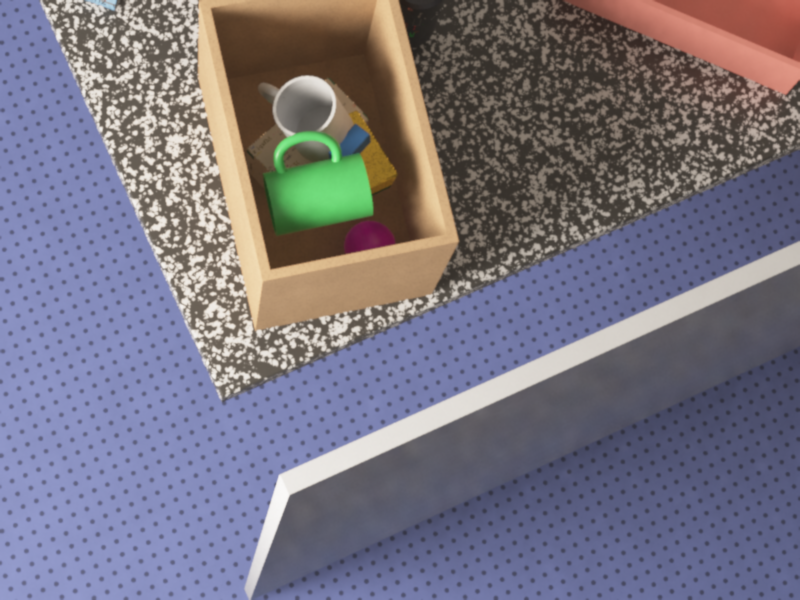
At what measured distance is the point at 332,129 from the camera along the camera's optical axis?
6.222ft

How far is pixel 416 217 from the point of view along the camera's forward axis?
78.84 inches

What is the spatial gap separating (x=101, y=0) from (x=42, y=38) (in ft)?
3.146

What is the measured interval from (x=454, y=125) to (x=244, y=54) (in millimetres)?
256

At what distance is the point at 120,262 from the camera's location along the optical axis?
293.5 cm

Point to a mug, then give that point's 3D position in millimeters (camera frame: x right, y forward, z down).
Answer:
[316,188], at (-84, 1869, -112)

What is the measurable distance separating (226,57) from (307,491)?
54.9 centimetres

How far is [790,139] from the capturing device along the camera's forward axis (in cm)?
215.5

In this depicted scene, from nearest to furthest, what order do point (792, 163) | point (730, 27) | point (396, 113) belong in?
point (396, 113) → point (730, 27) → point (792, 163)

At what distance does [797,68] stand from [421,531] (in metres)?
1.086

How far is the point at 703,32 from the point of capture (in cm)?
210.4

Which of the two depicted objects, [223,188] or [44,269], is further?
[44,269]

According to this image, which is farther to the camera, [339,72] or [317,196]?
[339,72]

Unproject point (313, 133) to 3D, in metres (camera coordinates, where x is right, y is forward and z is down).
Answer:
(-0.087, 1.872, -0.168)

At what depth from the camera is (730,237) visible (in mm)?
3056

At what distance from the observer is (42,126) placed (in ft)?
9.757

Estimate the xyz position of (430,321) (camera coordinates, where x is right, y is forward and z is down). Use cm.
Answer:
(4.9, 296.7, 3.4)

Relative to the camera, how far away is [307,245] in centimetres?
205.9
